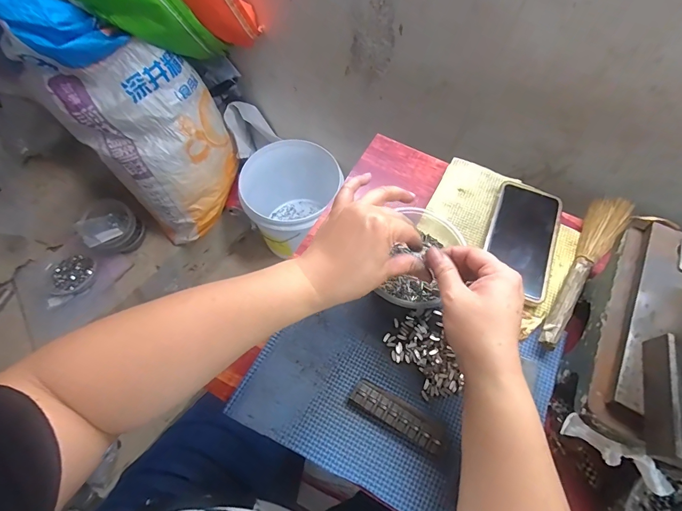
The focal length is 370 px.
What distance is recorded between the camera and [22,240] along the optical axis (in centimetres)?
95.5

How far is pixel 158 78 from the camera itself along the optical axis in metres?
0.76

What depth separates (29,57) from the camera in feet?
2.13

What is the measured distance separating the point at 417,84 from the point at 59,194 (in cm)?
93.2

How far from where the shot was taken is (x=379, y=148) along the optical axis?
52.4cm

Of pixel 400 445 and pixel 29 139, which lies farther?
pixel 29 139

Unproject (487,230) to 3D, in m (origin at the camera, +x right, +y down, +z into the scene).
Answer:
(0.177, -0.031, 0.448)

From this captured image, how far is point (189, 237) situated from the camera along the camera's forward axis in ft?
3.21

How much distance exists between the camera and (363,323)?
1.299 ft

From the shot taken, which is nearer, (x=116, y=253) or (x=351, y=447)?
(x=351, y=447)

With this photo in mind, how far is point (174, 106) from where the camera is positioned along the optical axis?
0.81 metres

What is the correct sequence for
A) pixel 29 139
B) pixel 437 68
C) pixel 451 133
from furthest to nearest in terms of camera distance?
1. pixel 29 139
2. pixel 451 133
3. pixel 437 68

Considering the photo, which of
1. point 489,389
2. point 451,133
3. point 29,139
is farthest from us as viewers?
point 29,139

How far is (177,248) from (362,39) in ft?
2.37

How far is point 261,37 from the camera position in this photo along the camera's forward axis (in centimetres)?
84.9

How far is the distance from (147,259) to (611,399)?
1044 millimetres

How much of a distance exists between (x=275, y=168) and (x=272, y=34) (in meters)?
0.35

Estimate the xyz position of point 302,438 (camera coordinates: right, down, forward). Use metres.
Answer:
(-0.036, 0.172, 0.347)

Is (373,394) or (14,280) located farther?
(14,280)

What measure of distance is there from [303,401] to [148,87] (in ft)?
2.38

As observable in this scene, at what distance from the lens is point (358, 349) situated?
38.3 cm

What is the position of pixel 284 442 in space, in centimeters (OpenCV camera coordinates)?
(-5.3, 17.4, 34.5)

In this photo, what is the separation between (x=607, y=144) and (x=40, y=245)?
1276 mm
